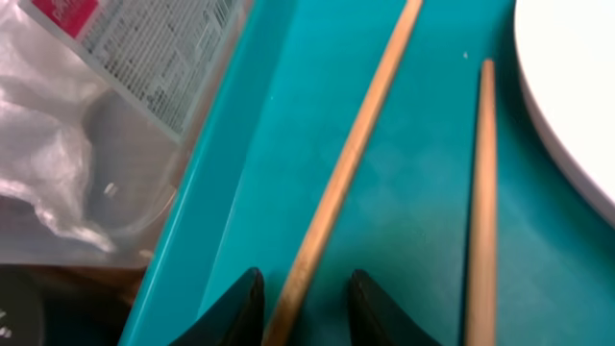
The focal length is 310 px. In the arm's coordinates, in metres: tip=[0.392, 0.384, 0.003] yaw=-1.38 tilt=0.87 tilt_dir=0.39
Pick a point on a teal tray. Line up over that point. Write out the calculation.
Teal tray: at (312, 43)
Spot straight below the gripper: (312, 288)
Error right in the picture ~ 0.001 m
Error up in the picture ~ 0.112 m
Picture right, in the arm's axes = (cos(yaw), sin(yaw)) = (cos(-1.38), sin(-1.38)) = (0.190, -0.982)
Picture up, in the arm's axes = (-sin(yaw), cos(yaw)) = (0.982, 0.190)
Move = error right * picture right + error up * picture up = 0.001 * (0.190, -0.982) + 0.112 * (0.982, 0.190) = (0.110, 0.020) m
Goal = tip + move = (0.392, 0.384) + (0.110, 0.020) = (0.502, 0.404) m
Distance to move = sqrt(0.110**2 + 0.020**2) = 0.112 m
Lined up to begin with (within 0.02 m)? 0.112 >= 0.02, so no
